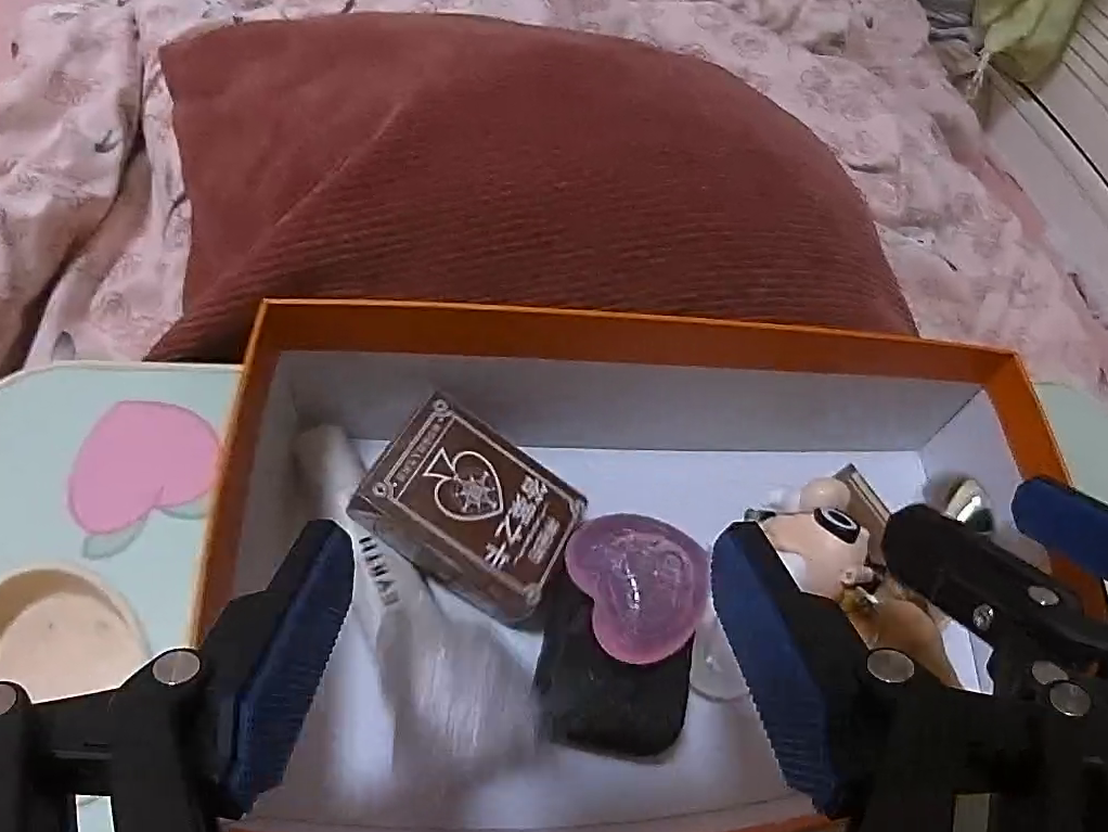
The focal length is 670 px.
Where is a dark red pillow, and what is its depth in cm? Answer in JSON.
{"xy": [490, 179], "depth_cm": 21.8}
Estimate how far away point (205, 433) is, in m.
0.207
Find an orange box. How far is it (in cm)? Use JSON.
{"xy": [273, 331], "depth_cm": 16.2}
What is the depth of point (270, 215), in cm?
24.0
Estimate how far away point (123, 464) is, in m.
0.194
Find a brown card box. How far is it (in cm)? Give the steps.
Pixel: (468, 515)
Opposite edges: (384, 449), (553, 572)
Span in pixels = sqrt((553 - 384)^2 + (572 - 449)^2) = 209 px
Physical span: about 5.5 cm
Distance = focal length * physical span / span in pixels = 670 * 5.5 / 209 = 17.6 cm
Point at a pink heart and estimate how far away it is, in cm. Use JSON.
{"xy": [636, 597], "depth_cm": 15.2}
